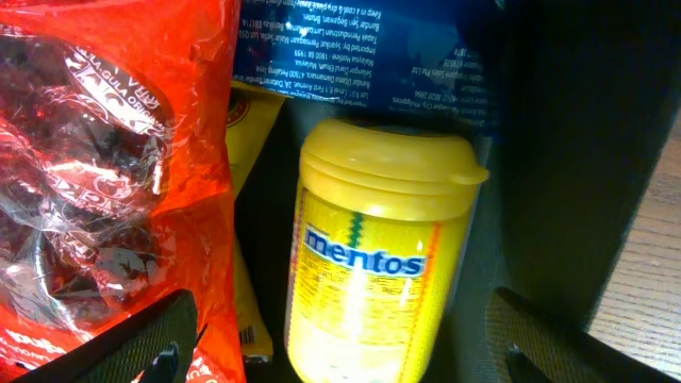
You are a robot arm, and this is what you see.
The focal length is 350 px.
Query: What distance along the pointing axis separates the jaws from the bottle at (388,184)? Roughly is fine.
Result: 0.01 m
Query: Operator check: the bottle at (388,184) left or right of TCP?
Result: Right
